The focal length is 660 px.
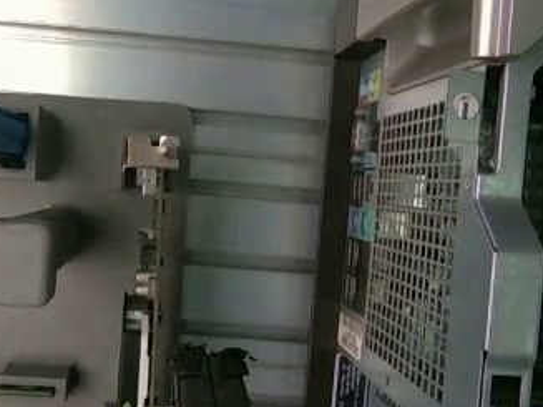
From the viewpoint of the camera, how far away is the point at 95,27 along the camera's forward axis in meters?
0.354

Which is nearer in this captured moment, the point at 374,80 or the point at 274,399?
the point at 374,80

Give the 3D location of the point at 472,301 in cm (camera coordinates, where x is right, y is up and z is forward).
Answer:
(6.6, -3.2, 22.9)

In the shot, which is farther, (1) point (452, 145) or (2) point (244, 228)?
(2) point (244, 228)

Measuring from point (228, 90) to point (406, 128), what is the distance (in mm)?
113

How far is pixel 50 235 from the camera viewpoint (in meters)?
0.217

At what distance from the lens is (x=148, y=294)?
0.940 ft

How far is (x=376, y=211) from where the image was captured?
1.077 feet

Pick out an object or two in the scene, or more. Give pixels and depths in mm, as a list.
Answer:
- gpu (140, 321): 288 mm

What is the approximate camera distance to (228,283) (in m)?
0.374

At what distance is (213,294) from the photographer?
373 millimetres

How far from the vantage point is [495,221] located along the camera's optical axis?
0.743 feet

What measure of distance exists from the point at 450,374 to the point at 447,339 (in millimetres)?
12

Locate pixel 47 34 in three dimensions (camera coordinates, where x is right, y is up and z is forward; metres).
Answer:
(-0.125, 0.095, 0.350)

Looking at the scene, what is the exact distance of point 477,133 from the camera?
0.232m

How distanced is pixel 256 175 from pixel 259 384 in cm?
11.9

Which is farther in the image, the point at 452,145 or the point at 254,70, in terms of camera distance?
the point at 254,70

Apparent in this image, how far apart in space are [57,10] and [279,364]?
9.31 inches
